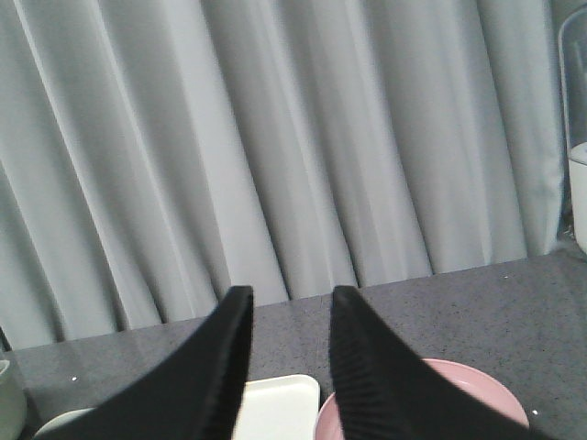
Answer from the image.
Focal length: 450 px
depth to point (378, 397): 0.071 meters
distance from point (355, 18) to point (266, 77): 0.162 meters
distance from point (378, 397) to point (333, 190): 0.711 meters
point (60, 319) depth value: 0.922 meters
